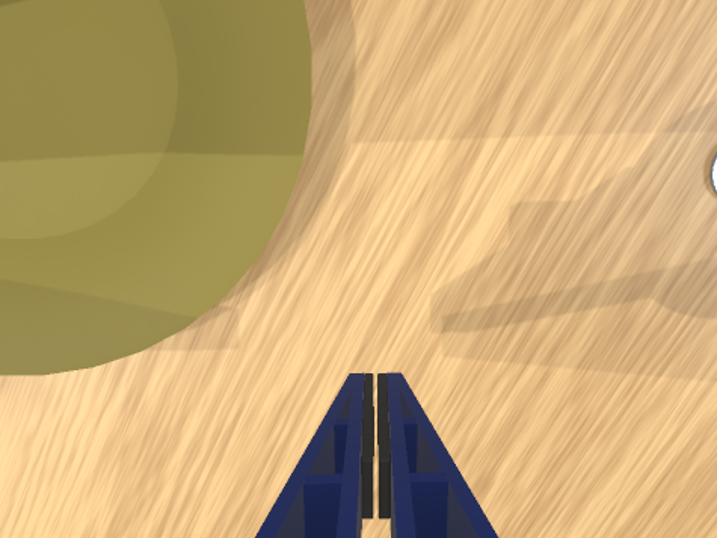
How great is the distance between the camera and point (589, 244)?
0.183m

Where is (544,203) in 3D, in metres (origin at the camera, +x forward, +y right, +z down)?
(0.178, 0.057, -0.020)

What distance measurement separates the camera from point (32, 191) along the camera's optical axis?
16.9 cm

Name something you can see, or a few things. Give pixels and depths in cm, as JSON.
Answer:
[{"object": "plate", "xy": [95, 132], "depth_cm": 16.5}]

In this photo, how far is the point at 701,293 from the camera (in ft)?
0.620

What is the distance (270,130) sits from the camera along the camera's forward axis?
15.5 centimetres

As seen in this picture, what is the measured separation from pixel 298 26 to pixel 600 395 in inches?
5.91

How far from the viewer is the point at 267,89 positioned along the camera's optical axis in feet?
0.502

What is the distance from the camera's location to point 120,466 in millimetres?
200

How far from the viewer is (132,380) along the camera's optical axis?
191mm

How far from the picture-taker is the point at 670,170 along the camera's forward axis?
0.177 meters

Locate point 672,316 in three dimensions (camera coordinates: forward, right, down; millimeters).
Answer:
(191, 104, 16)
